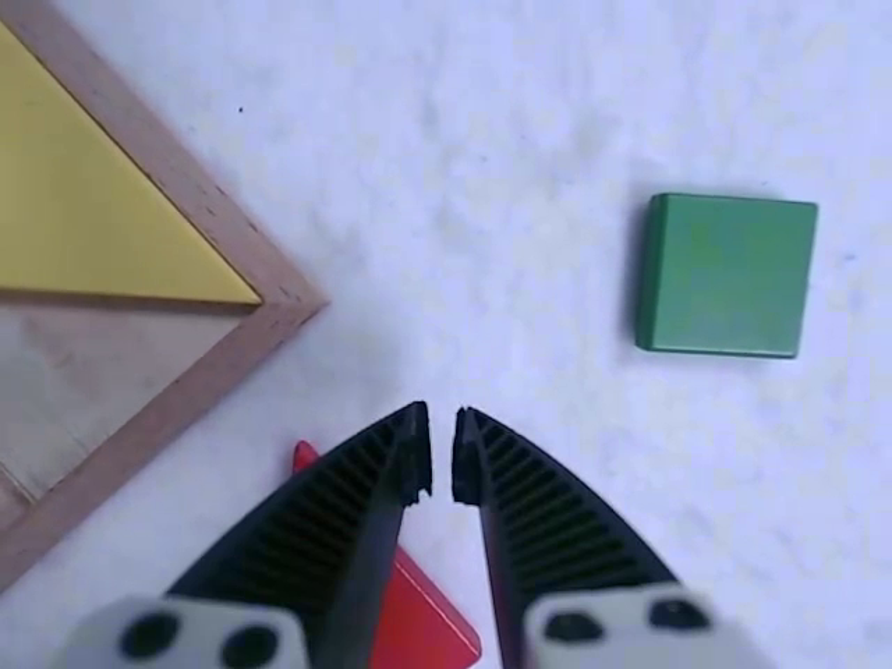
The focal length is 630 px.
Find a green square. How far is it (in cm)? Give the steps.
Pixel: (728, 273)
Edge pixels: (639, 269), (807, 283)
Size in the image = √((807 − 639)² + (283 − 269)²) = 169 px
Real size ≈ 3.6 cm
Depth = focal length × real size ÷ size in the image = 630 × 3.6 ÷ 169 = 13.4 cm
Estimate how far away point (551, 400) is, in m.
0.151
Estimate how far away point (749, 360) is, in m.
0.151
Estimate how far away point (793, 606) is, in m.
0.161
